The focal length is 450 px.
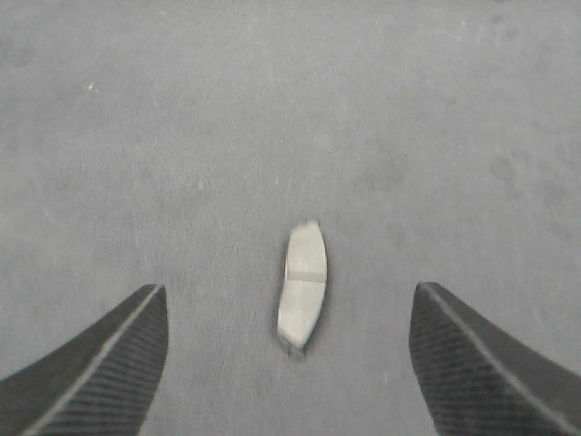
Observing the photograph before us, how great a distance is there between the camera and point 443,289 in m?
0.112

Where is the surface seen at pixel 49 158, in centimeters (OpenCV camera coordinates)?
(-23.9, -4.4, 44.9)

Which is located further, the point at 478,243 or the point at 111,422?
the point at 478,243

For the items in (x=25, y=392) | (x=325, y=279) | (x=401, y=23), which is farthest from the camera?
(x=401, y=23)

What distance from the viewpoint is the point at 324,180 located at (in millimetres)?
412

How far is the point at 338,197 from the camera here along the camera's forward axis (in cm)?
40.4

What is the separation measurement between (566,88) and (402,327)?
0.947ft

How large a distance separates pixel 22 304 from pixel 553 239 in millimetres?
445

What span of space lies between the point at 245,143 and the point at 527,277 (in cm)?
27.1

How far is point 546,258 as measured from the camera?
36.4 centimetres

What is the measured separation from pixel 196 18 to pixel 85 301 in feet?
1.101

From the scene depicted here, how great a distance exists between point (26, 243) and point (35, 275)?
0.034 m

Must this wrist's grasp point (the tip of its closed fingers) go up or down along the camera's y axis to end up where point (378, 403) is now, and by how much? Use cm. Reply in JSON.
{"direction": "down", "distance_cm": 11.5}

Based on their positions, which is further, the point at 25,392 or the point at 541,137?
the point at 541,137

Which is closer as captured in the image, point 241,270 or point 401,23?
point 241,270

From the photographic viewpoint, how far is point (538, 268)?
1.182 feet

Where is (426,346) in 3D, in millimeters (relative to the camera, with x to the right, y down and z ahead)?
(33, 35, 110)

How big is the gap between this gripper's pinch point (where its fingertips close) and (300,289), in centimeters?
23.8

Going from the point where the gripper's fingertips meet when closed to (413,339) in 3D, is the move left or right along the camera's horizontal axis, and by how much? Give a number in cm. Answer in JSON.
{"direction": "right", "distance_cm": 3.2}

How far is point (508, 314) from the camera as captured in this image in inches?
13.64

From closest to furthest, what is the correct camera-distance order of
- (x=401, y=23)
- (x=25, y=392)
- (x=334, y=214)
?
(x=25, y=392) → (x=334, y=214) → (x=401, y=23)

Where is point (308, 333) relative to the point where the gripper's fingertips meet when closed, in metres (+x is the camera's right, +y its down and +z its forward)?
(0.013, 0.069, 0.220)

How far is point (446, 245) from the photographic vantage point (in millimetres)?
375

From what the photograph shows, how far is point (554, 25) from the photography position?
1.561 feet

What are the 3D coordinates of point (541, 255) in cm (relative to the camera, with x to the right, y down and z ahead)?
(20.2, 4.3, 36.5)

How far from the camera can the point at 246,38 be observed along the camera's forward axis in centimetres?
50.3

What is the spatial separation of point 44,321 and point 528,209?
41.6 cm
